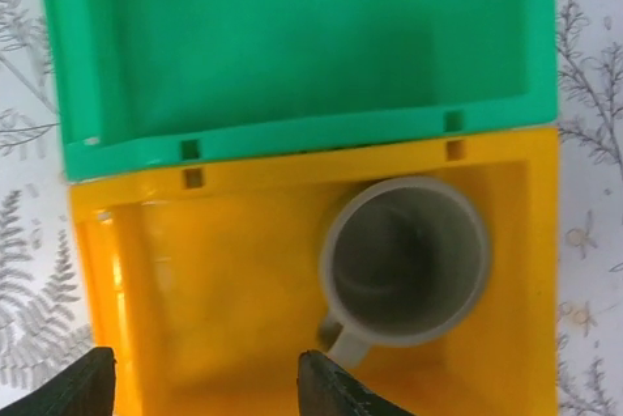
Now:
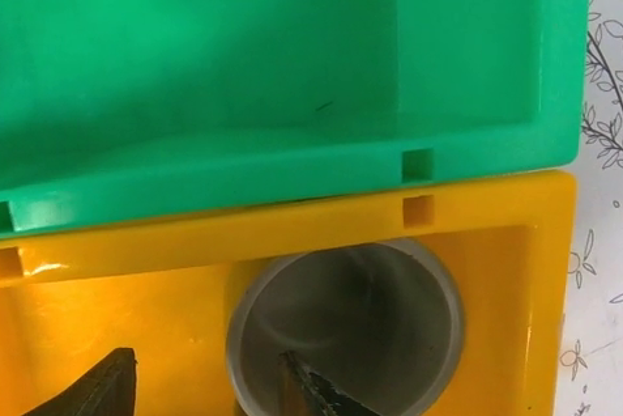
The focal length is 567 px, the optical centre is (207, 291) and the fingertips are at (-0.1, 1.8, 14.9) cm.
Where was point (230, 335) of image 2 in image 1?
[325, 255]
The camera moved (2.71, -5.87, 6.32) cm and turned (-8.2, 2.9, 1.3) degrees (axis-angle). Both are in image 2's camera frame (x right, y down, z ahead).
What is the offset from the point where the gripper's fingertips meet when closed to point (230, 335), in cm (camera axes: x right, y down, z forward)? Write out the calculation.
In image 1: (325, 255)
Lens distortion: small
Without the rotation = (325, 255) rotated by (8.2, -2.9, -1.3) degrees = (296, 171)
Disparity in y = 171 - 335 = -164 px
Pixels from centre = 171 - 291 = -120 px
Depth = (focal length * move down - pixels from centre * move ahead) / disparity = (567 * (-5.87) - (-120) * 6.32) / (-164) = (-3328.29 - (-758.4)) / (-164) = -2569.89 / (-164) = 15.7 cm
Right of the camera = (x - centre x) * depth / focal length = (230 - 207) * 15.7 / 567 = 0.6 cm
Down from the camera = (y - centre y) * depth / focal length = (335 - 291) * 15.7 / 567 = 1.2 cm
Offset = (right, down, depth) - fingertips = (0.6, 1.2, 15.7) - (-0.1, 1.8, 14.9) = (0.7, -0.6, 0.8) cm
Would the fingertips close on that exact spot? maybe
